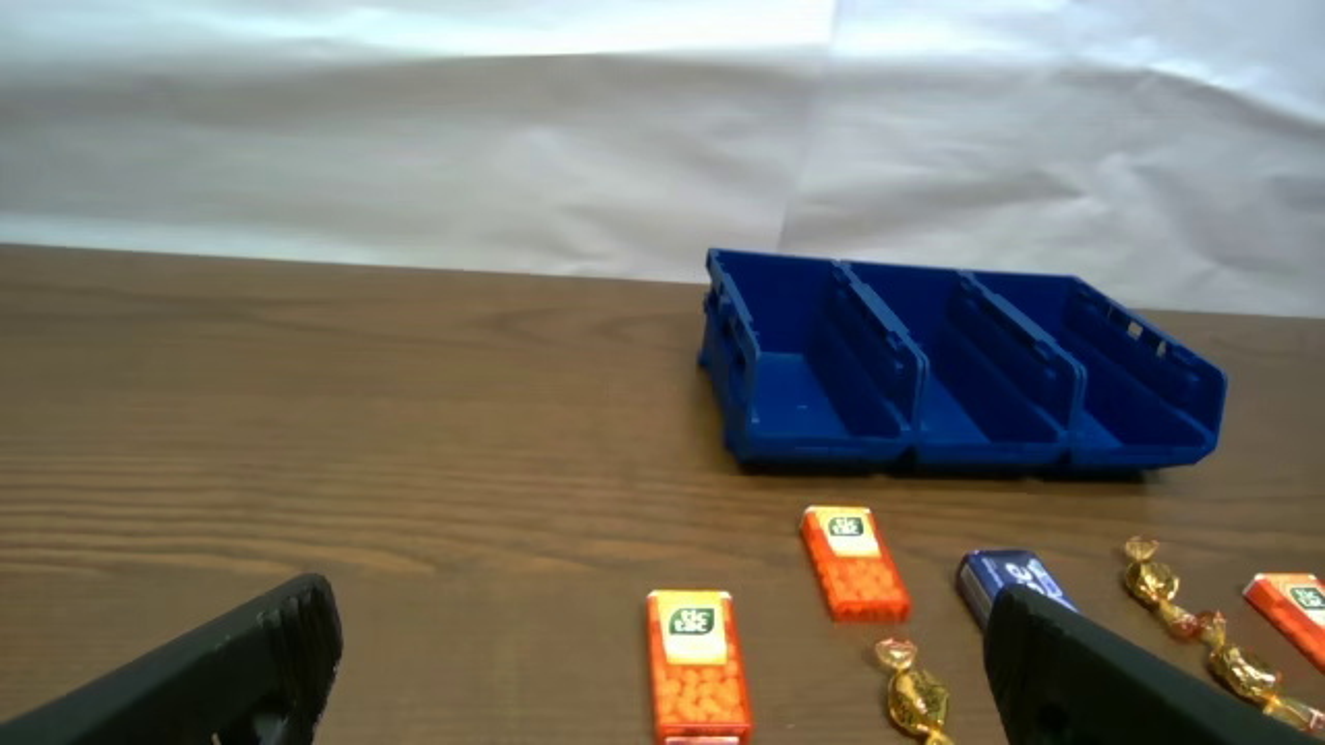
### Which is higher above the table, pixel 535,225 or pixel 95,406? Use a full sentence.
Of pixel 535,225 and pixel 95,406, pixel 535,225 is higher.

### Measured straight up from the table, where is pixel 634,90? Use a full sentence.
Pixel 634,90 is 165 millimetres above the table.

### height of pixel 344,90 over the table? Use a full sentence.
Measured up from the table, pixel 344,90 is at 143 millimetres.

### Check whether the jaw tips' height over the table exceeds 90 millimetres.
Yes

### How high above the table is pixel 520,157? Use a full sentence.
Relative to the table, the height of pixel 520,157 is 104 millimetres.

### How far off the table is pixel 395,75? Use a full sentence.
Measured up from the table, pixel 395,75 is at 158 millimetres.

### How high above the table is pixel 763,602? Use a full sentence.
Measured up from the table, pixel 763,602 is at 0 millimetres.

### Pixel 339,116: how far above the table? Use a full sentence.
Pixel 339,116 is 123 millimetres above the table.

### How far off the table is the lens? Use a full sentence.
The camera is 251 millimetres above the table.

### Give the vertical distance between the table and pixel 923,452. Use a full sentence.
Pixel 923,452 is 29 millimetres above the table.

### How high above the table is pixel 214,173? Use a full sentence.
Measured up from the table, pixel 214,173 is at 70 millimetres.

